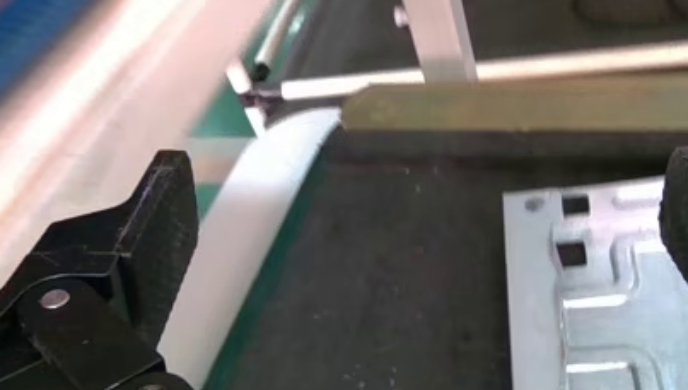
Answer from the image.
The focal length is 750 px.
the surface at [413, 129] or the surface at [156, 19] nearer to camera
The surface at [156, 19]
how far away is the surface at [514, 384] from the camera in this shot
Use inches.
Approx. 11.1 inches
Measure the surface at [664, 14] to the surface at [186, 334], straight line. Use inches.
Approx. 37.6 inches
